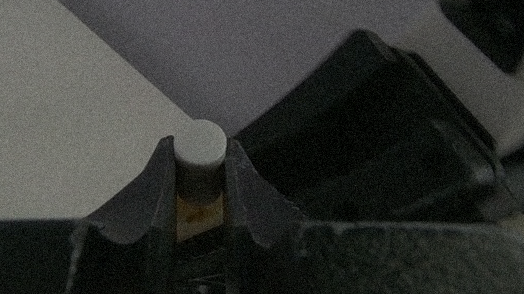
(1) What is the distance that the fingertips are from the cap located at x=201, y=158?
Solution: 0.033 metres
